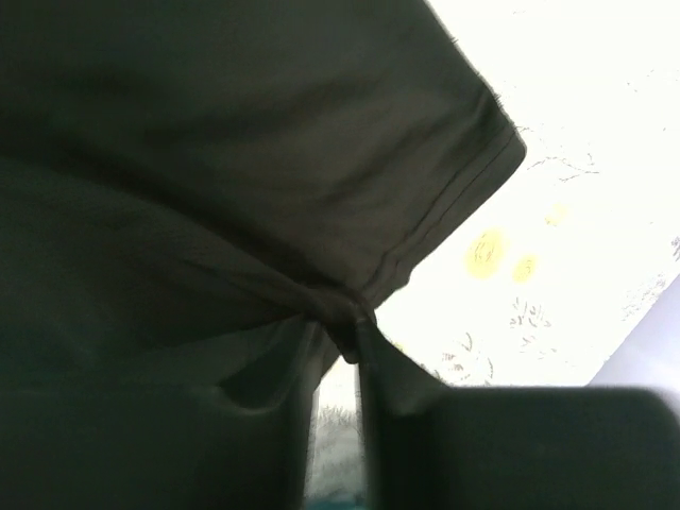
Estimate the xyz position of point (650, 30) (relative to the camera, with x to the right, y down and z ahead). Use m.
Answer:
(0.158, -0.117, 0.211)

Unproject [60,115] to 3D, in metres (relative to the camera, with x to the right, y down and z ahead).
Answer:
(-0.079, -0.040, 0.116)

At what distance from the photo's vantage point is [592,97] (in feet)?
0.701

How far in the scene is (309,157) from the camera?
0.154 meters

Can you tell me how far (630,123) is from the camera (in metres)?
0.238

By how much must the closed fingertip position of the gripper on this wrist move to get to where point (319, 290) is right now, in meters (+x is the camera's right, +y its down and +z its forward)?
(-0.008, -0.006, 0.029)

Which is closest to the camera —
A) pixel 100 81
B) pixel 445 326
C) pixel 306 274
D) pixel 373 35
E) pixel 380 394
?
pixel 380 394

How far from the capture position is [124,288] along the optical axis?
144mm

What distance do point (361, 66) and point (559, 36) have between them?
103 millimetres

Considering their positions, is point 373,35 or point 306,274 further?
point 306,274

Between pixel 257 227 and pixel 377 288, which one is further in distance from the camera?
pixel 377 288

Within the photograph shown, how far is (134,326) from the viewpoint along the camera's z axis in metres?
0.152

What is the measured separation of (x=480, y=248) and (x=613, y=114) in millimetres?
105

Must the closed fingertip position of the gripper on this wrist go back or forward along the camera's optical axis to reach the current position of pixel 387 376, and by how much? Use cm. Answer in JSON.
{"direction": "back", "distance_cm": 6.7}

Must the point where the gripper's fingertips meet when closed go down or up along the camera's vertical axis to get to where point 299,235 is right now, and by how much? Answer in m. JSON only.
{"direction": "up", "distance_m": 0.029}

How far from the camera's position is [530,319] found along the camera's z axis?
0.286 meters

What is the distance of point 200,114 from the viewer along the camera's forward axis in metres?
0.131

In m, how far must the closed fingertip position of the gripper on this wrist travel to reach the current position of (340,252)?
0.036

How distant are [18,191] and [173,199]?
0.138ft

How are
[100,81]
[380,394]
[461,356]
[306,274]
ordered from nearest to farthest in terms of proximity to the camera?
[380,394], [100,81], [306,274], [461,356]

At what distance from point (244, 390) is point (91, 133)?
0.094 meters

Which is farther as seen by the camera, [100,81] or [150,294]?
[150,294]

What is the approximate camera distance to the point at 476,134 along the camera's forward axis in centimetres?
18.3

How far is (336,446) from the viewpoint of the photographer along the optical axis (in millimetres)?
250

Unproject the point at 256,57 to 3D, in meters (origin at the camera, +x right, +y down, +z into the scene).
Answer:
(-0.026, -0.064, 0.131)

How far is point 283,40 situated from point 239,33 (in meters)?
0.014

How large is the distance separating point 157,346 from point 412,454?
14.2 centimetres
